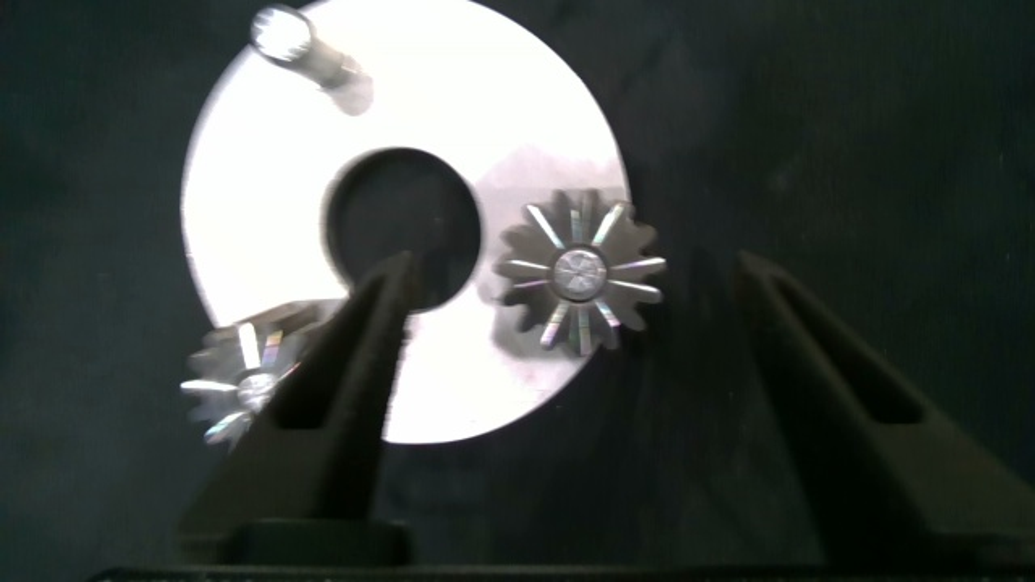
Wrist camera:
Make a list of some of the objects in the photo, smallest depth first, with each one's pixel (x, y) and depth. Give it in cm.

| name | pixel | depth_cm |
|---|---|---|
| silver metal gear | [578, 267] | 13.4 |
| silver metal gear | [241, 366] | 14.5 |
| white ring plate | [461, 83] | 15.3 |

